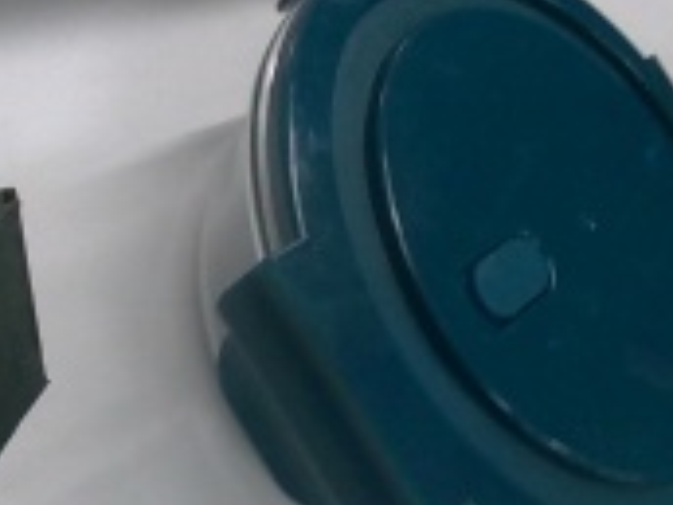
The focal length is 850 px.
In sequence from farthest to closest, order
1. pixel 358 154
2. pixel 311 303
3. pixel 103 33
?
pixel 103 33 > pixel 358 154 > pixel 311 303

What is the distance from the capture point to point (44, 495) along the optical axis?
0.16 m

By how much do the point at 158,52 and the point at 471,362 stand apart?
0.13 meters

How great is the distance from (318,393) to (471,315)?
0.03 m

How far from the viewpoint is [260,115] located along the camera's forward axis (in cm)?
14.9

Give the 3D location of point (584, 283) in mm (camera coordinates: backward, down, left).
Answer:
(-172, 6, -50)

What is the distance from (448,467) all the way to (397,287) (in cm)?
3.1

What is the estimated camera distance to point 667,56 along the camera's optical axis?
0.41 meters

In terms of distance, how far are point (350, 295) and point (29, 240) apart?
0.08 meters

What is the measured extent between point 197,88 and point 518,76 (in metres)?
0.09

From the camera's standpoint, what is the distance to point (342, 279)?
137mm

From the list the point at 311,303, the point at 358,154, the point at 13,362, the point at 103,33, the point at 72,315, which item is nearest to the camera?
the point at 13,362

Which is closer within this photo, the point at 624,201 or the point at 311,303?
the point at 311,303

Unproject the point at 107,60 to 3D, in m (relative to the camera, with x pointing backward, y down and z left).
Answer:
(-0.211, -0.048, 0.058)

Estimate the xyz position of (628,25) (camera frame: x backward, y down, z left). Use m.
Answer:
(-0.392, -0.104, -0.133)

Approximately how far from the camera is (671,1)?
431 millimetres

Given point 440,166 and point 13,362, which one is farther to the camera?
point 440,166

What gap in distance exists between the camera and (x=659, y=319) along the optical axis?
18.2 cm

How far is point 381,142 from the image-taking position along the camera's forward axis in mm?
153

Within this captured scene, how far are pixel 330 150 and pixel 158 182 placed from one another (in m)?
0.07

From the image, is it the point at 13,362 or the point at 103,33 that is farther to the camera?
the point at 103,33

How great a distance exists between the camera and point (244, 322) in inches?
5.36

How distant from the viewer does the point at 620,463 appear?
156mm
